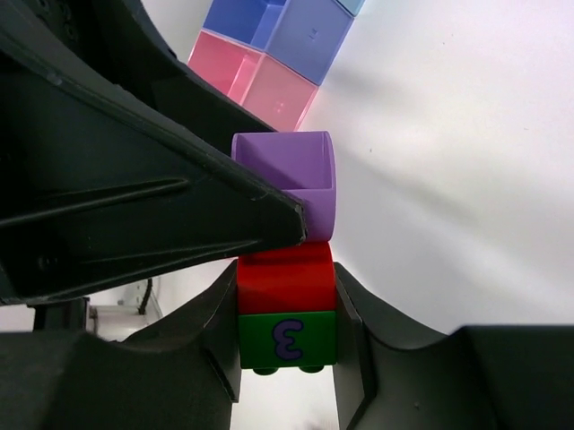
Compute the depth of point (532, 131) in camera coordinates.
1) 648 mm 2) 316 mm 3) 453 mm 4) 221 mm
4) 221 mm
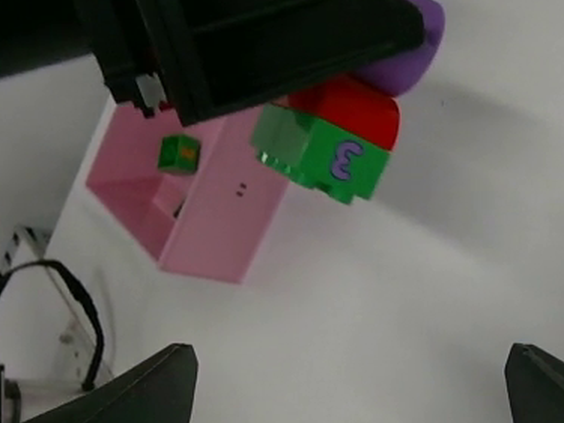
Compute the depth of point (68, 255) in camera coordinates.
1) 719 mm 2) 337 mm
1) 719 mm
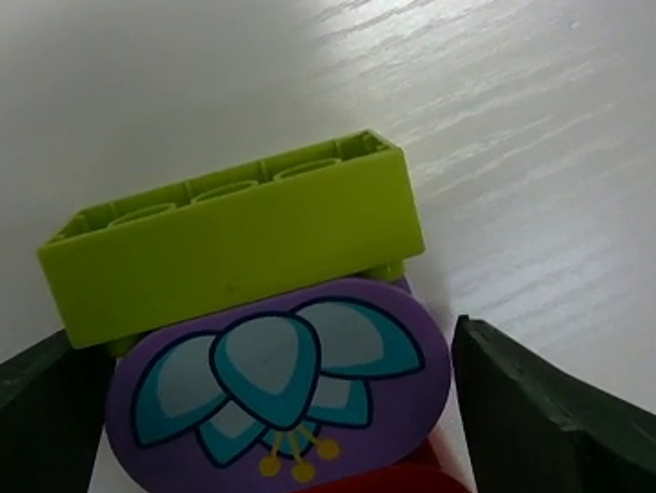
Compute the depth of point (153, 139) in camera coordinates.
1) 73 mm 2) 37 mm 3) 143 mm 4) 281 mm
3) 143 mm
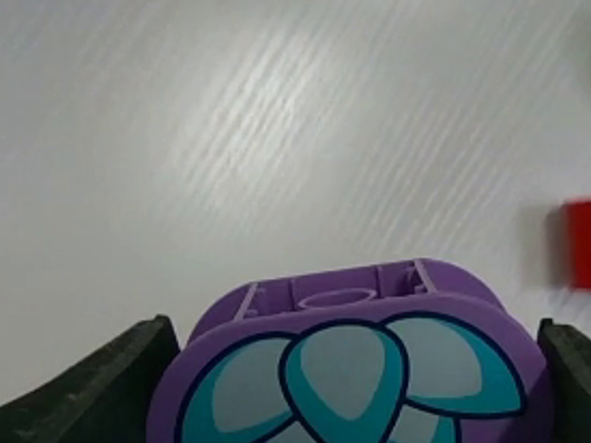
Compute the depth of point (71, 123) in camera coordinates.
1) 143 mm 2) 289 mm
2) 289 mm
